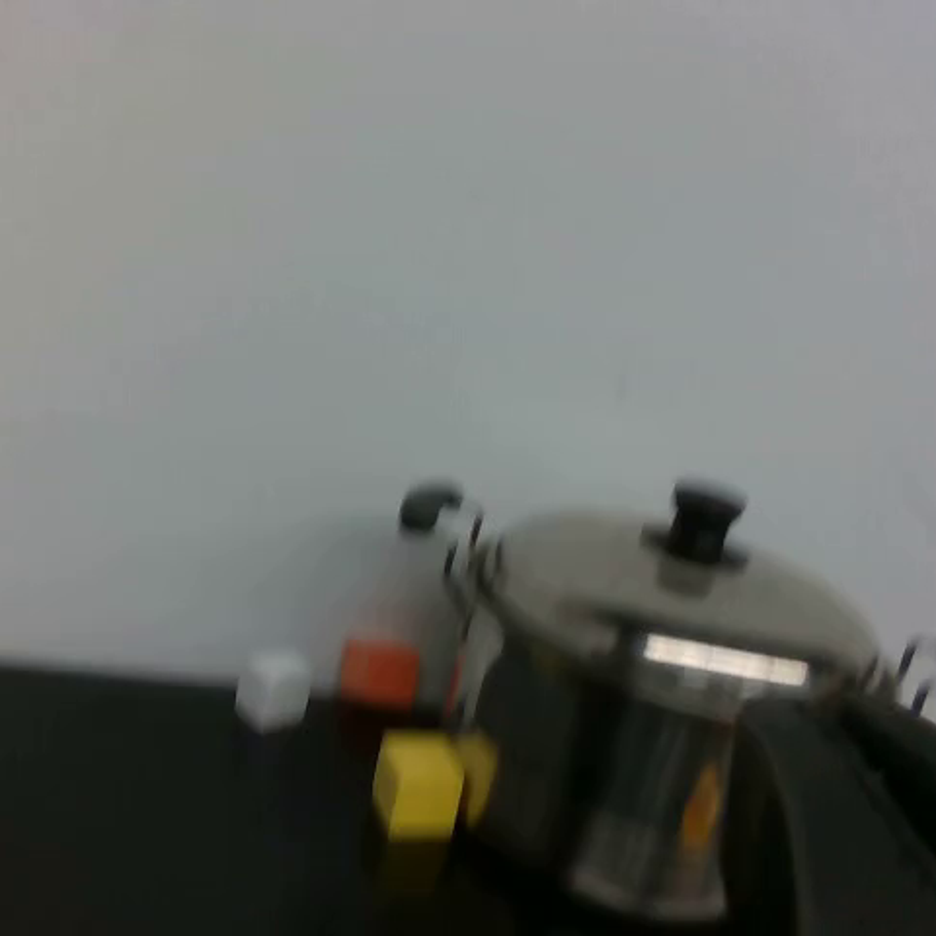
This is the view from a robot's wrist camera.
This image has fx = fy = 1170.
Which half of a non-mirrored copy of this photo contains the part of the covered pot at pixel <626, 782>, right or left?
right
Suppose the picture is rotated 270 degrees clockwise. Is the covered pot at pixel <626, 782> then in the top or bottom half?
top
